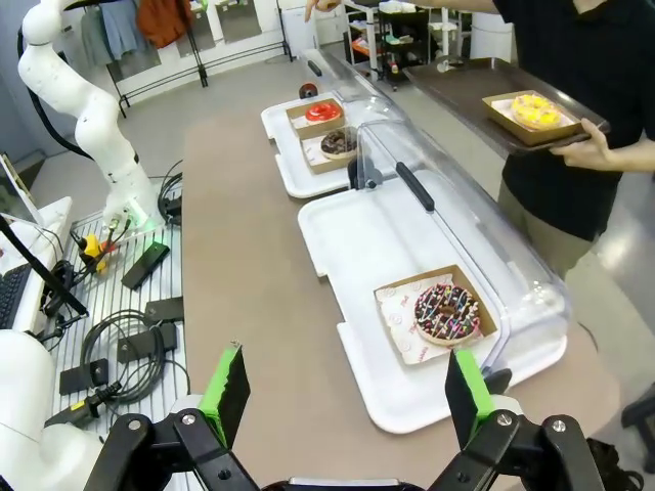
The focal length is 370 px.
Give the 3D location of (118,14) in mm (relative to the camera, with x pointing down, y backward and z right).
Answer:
(-2291, -2646, -2026)

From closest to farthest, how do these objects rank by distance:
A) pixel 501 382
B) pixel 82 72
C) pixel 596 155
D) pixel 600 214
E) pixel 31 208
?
pixel 501 382 < pixel 596 155 < pixel 600 214 < pixel 31 208 < pixel 82 72

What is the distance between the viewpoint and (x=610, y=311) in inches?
52.63

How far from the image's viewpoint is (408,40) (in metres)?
2.66

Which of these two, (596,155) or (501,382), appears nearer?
(501,382)

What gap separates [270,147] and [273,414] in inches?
26.28

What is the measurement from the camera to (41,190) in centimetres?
279.4

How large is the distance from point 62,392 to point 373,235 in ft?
2.55

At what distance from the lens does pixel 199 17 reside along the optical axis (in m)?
3.29

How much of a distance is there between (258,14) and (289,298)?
13.167ft

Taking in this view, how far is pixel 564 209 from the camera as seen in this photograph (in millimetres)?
667

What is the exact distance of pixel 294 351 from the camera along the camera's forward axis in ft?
1.75

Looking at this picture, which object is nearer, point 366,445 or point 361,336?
point 366,445

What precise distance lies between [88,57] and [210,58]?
55.06 inches

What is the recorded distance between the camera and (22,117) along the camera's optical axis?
278.8cm

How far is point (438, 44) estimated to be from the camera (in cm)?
307.6

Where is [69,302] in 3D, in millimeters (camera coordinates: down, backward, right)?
(109, -666, -564)

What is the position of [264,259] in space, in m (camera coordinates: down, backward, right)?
(0.013, -0.664, -0.115)

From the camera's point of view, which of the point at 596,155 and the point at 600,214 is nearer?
the point at 596,155

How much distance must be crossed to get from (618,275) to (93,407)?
2100 mm

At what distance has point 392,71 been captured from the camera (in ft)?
9.50

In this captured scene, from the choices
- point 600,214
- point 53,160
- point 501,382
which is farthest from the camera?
point 53,160

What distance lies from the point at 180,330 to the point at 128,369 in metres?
0.15
